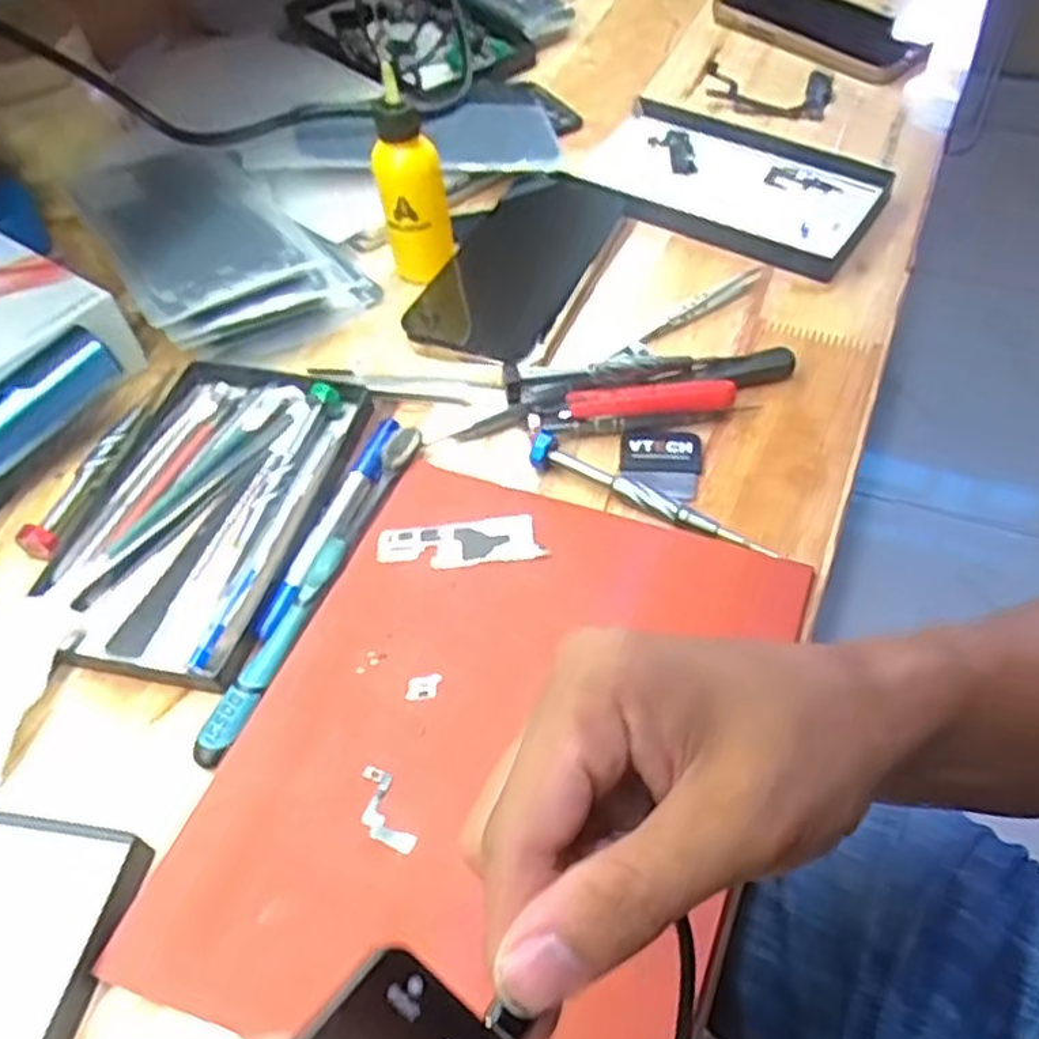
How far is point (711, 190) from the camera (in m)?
0.55
